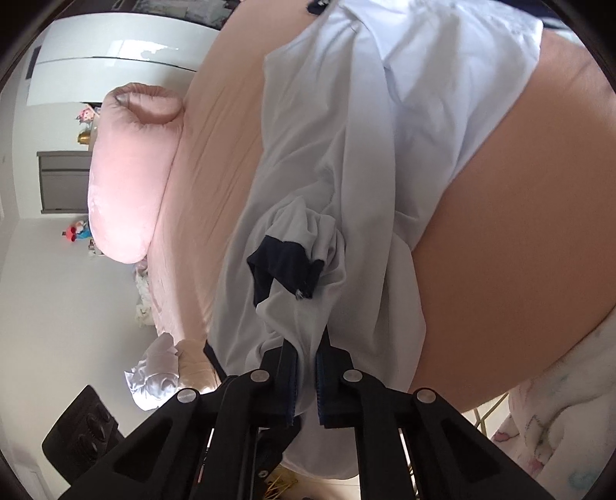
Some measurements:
- the shirt at (385, 135) compared to the surface at (167, 390), nearer: The shirt at (385, 135).
- depth order the surface at (422, 336) vs the surface at (453, 151) - farther: The surface at (422, 336).
- depth reading for the surface at (466, 150): 4.3 inches.
- excess range of the surface at (181, 314) relative to the surface at (210, 402): 20.5 inches.
- sensor-to-navy sleeve cuff at (285, 265) distance: 4.6 inches.
